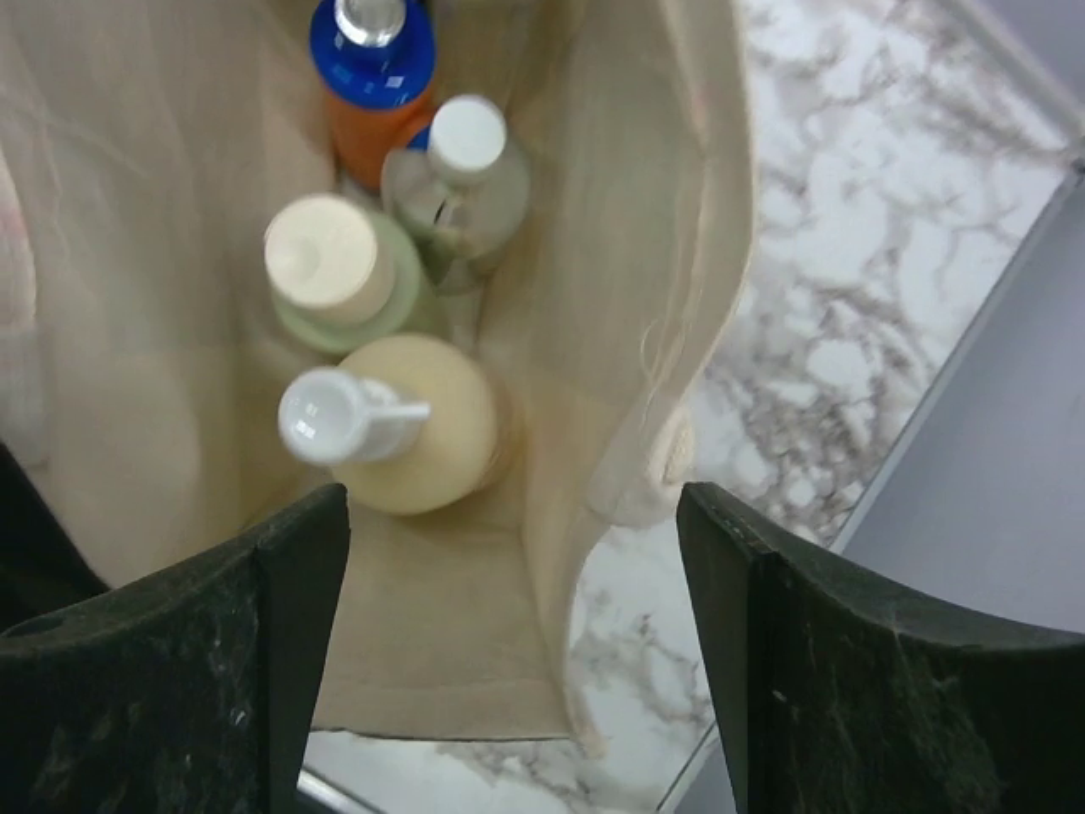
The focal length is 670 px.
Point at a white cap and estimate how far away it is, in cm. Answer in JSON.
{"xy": [326, 258], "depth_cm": 27.3}
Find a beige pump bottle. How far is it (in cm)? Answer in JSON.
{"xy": [434, 450], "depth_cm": 28.6}
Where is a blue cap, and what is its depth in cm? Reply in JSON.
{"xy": [385, 77], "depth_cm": 28.8}
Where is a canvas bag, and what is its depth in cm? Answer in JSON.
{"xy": [160, 119], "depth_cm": 26.2}
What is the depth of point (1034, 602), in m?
0.386
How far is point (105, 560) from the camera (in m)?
0.196
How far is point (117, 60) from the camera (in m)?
0.235
